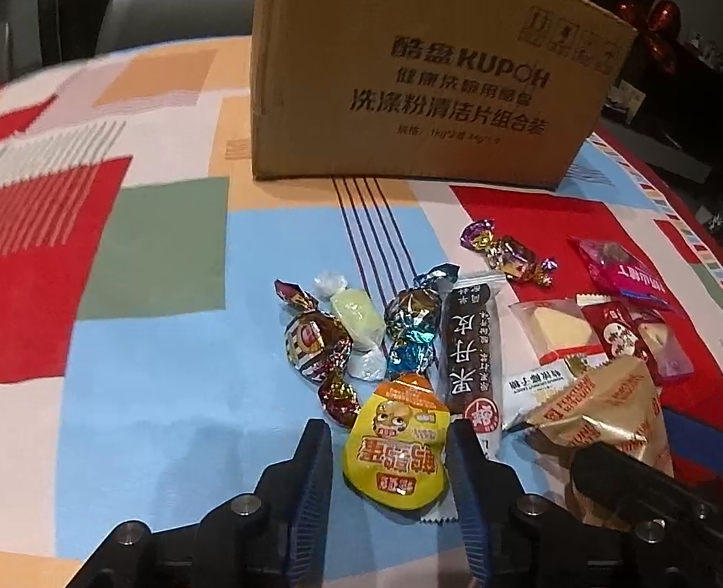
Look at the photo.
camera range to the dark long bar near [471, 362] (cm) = 14.5
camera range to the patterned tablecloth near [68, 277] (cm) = 16.1
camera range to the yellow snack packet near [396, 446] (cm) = 11.9
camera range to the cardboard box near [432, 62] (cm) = 19.2
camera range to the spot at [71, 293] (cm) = 15.6
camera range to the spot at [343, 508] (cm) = 11.8
